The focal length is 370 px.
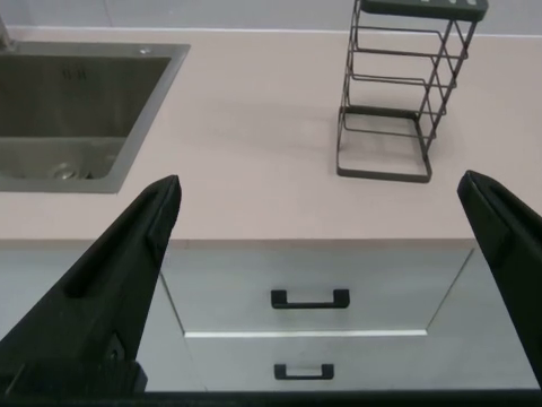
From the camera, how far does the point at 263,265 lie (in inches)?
15.91

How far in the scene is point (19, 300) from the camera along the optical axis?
1.504 ft

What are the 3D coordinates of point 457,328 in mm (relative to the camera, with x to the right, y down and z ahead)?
(278, 185, 520)

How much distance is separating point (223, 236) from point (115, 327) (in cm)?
27.7

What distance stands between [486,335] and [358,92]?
1.409 ft

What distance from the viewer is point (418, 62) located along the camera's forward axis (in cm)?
67.0

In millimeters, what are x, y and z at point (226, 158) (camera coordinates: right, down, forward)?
(-52, -54, 450)

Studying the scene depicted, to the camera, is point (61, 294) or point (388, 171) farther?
point (388, 171)

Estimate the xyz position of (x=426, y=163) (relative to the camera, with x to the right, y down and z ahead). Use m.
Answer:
(0.190, -0.049, 0.436)

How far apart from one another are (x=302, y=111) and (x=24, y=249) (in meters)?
0.373

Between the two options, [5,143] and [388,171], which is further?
[5,143]

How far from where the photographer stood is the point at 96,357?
2.85 inches

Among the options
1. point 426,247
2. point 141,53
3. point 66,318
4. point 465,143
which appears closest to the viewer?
point 66,318

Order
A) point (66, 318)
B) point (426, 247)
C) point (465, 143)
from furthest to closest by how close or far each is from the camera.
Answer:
point (465, 143)
point (426, 247)
point (66, 318)

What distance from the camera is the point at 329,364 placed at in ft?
1.958

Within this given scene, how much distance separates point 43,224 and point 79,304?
355 millimetres

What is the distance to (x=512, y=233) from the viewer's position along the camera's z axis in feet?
0.305

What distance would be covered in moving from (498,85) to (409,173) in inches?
13.10

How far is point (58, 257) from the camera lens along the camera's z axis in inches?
15.02

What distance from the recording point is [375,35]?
0.770 meters

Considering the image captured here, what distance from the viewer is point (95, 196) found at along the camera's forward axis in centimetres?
40.7

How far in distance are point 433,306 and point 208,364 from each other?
36.4 cm
